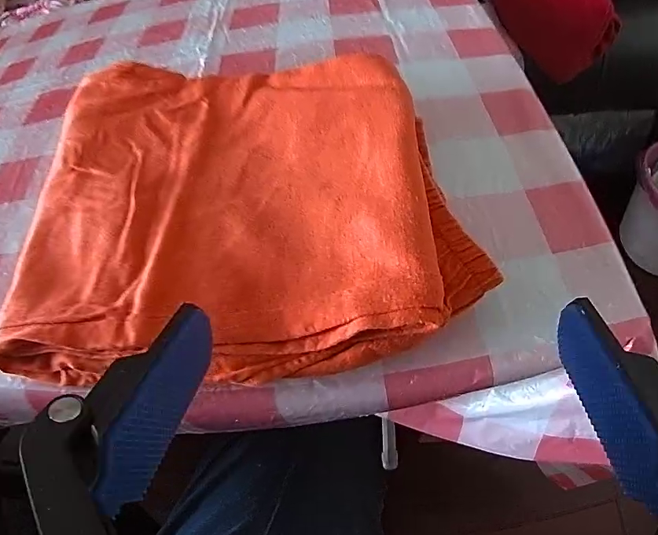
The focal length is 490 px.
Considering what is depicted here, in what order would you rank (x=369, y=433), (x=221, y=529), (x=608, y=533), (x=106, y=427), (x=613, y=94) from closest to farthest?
(x=106, y=427)
(x=221, y=529)
(x=369, y=433)
(x=608, y=533)
(x=613, y=94)

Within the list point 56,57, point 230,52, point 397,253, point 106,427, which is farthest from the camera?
point 56,57

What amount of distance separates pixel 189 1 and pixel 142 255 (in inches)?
16.95

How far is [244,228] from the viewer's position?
11.15 inches

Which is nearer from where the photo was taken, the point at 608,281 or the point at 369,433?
the point at 608,281

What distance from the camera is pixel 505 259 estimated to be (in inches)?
11.16

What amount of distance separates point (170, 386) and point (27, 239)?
0.291m

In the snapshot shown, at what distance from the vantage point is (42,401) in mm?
268

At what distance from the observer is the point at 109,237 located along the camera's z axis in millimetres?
292

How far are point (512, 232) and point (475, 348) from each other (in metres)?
0.086

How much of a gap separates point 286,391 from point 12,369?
184 millimetres

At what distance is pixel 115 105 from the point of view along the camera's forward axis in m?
0.351

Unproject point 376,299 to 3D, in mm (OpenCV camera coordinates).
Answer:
(22, 15, 227)

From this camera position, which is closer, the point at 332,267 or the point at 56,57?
the point at 332,267

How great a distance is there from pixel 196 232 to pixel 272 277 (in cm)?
6.1

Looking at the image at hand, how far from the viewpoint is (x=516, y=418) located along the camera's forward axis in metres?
0.303

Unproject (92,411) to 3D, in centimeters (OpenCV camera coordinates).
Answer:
(-4.4, 2.8, 7.9)

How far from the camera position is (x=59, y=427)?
0.241ft

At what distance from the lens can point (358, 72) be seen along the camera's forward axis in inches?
12.62

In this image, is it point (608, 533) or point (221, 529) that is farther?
point (608, 533)

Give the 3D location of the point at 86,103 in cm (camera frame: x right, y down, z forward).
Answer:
(-20.8, -12.6, 35.3)

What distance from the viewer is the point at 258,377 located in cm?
24.0

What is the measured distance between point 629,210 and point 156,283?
3.270 ft
